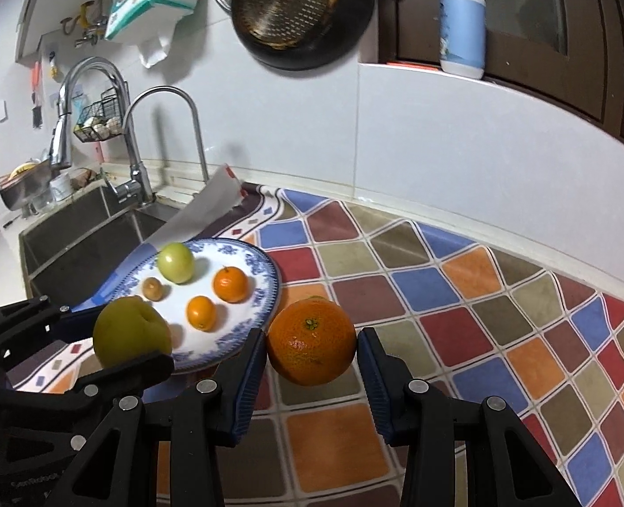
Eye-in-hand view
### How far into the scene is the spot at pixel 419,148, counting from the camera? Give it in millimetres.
Approximately 321 millimetres

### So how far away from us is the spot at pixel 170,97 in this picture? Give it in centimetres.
Approximately 48.7 centimetres

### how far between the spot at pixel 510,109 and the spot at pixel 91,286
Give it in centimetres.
Approximately 66.0 centimetres

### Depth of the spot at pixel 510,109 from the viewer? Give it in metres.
Approximately 0.227 metres

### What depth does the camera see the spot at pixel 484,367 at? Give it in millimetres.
Approximately 215 millimetres

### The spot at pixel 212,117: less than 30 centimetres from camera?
Nope

